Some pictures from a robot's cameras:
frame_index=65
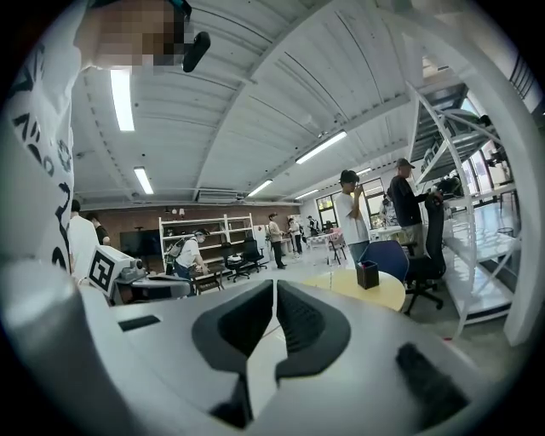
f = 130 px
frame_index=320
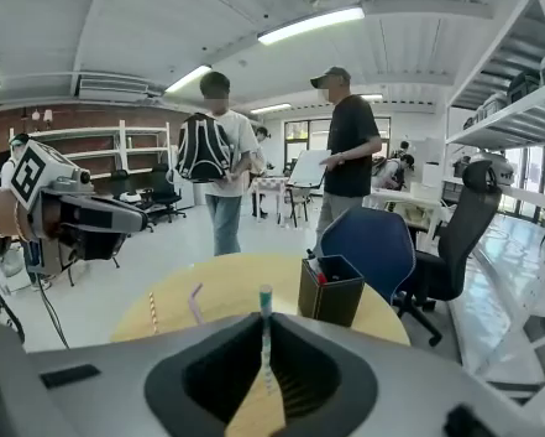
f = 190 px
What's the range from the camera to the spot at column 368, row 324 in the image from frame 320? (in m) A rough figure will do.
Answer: 0.3 metres
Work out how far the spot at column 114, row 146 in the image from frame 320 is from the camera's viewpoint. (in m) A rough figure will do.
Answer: 3.1 metres
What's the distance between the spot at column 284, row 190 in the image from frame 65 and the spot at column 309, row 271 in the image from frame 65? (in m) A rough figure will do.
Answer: 3.3 metres
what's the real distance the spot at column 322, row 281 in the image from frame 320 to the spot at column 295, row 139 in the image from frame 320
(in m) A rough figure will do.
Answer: 5.5 metres
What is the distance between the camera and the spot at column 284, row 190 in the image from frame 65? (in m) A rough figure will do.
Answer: 5.3 metres
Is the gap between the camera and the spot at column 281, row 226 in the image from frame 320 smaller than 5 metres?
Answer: yes
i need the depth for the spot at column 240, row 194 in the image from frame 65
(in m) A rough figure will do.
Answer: 5.0 metres
